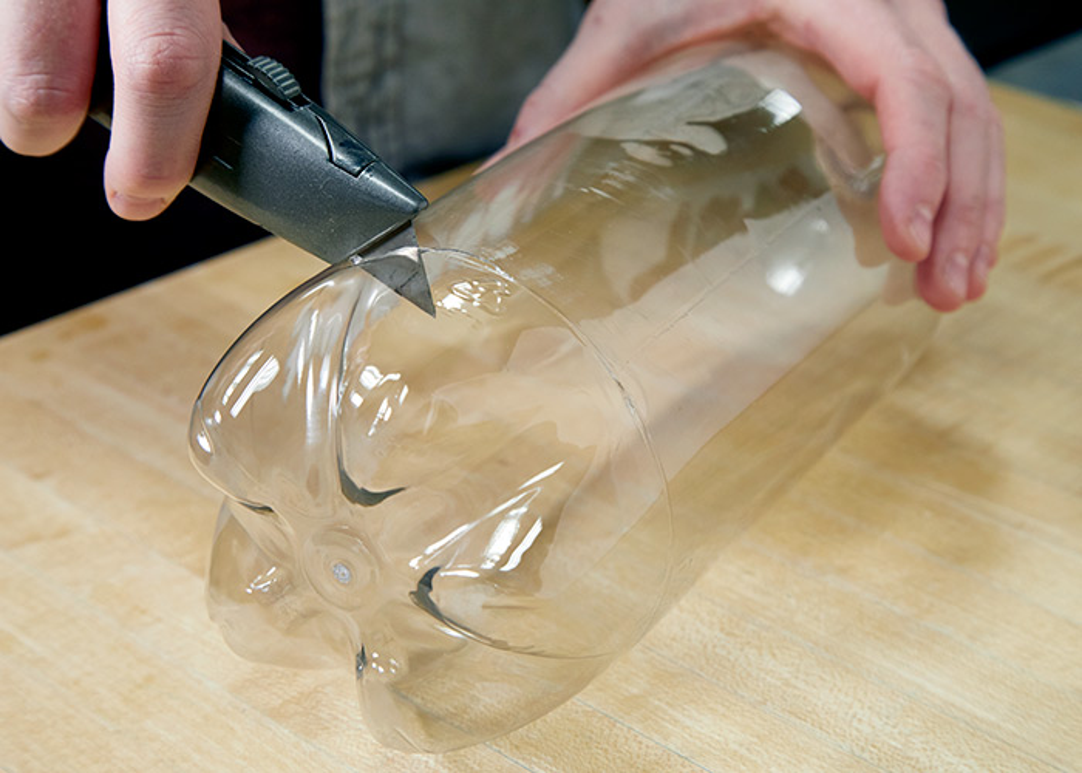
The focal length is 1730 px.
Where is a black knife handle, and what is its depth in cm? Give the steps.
Location: (288, 161)
Endpoints: (102, 47), (396, 229)
Size in pixels = √((396 − 102)² + (229 − 47)²) = 346 px
Physical size ≈ 8.1 cm
Depth = focal length × physical size / size in pixels = 1730 × 8.1 / 346 = 40.5 cm
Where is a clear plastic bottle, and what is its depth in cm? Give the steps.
Location: (557, 398)
Endpoints: (241, 651), (872, 125)
Size in pixels = √((872 − 241)² + (651 − 125)²) = 821 px
Physical size ≈ 19.7 cm
Depth = focal length × physical size / size in pixels = 1730 × 19.7 / 821 = 41.5 cm
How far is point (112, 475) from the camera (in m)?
0.486
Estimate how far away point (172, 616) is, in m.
0.441
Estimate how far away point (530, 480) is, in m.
0.403
